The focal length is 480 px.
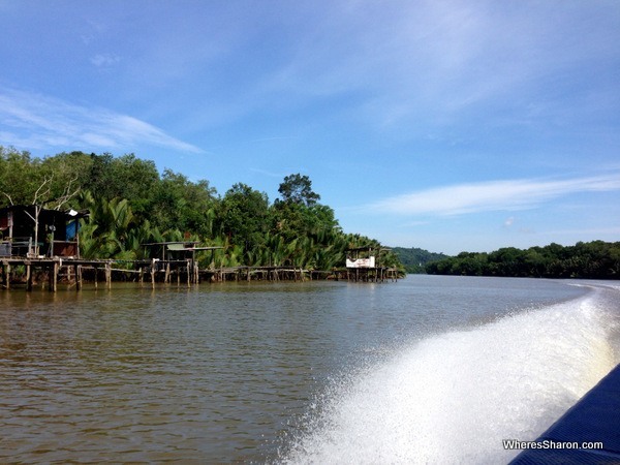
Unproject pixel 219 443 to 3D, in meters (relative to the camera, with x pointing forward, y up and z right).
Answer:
(4.79, -2.09, -0.89)

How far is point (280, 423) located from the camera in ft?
17.9

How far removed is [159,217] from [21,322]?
24.4m

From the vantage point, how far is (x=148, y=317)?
14.2 metres

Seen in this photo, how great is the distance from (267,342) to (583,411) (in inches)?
313

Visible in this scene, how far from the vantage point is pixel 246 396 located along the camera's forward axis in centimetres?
639

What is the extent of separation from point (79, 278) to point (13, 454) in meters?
22.7

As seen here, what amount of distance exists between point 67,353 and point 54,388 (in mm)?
2332

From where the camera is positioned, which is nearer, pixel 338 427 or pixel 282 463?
pixel 282 463

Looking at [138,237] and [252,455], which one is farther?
[138,237]

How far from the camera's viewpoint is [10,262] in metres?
22.4

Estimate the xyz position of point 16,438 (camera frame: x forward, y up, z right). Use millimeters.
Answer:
(4742, -2017, -2877)

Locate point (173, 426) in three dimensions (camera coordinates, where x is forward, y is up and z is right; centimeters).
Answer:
(522, -209, -147)

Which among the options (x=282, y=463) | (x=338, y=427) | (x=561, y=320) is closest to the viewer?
(x=282, y=463)

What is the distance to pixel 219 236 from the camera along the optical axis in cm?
4166

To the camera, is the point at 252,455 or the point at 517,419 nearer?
the point at 252,455

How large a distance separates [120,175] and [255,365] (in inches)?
1351

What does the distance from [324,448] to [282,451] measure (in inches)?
16.1

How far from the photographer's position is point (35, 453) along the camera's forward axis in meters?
4.43

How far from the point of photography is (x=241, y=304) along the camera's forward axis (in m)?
19.4

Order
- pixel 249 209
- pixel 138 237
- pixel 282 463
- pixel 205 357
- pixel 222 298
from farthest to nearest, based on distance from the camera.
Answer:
1. pixel 249 209
2. pixel 138 237
3. pixel 222 298
4. pixel 205 357
5. pixel 282 463

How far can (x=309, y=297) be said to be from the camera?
24875mm

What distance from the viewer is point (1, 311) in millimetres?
14766
